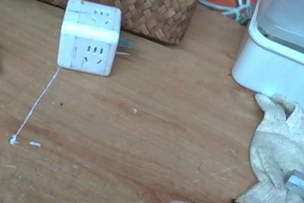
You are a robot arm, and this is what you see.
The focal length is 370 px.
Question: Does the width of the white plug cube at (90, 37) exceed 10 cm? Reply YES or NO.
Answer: NO

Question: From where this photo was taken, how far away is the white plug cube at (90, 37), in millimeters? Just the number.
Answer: 358

